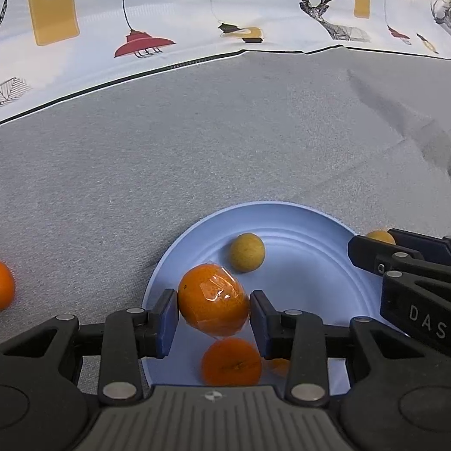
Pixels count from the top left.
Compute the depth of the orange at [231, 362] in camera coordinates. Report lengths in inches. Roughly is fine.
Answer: 7
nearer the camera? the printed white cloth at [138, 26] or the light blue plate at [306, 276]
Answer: light blue plate
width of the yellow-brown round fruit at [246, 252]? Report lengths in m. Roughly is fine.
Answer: 0.03
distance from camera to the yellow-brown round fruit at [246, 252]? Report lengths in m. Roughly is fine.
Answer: 0.23
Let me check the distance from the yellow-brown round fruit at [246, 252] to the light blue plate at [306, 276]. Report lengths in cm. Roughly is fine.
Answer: 6
